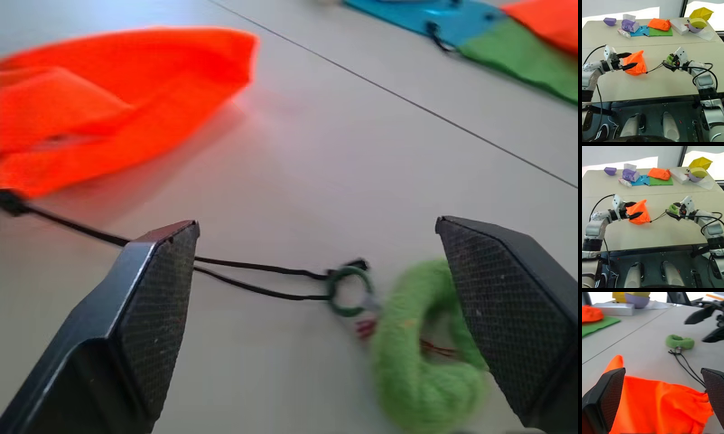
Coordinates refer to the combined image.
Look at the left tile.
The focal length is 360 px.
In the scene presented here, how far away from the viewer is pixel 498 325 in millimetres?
73

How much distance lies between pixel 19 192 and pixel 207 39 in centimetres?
14.9

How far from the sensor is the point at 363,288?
167mm

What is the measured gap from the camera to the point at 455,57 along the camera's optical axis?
0.347 m

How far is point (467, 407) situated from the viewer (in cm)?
12.7

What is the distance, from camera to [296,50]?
0.333 metres

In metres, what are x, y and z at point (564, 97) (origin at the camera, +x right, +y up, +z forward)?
(0.243, 0.102, 0.305)

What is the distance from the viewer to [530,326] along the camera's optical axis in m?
0.064

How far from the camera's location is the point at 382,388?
5.25 inches

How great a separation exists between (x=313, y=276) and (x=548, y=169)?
0.189 meters

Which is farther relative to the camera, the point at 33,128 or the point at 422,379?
the point at 33,128

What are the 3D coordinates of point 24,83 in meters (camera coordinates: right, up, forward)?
(-0.148, 0.076, 0.201)

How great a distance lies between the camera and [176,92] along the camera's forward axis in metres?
0.237

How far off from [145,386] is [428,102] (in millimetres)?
295

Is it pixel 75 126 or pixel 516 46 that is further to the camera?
pixel 516 46

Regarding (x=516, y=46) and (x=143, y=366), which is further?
(x=516, y=46)

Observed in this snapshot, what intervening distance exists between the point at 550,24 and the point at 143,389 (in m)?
0.494
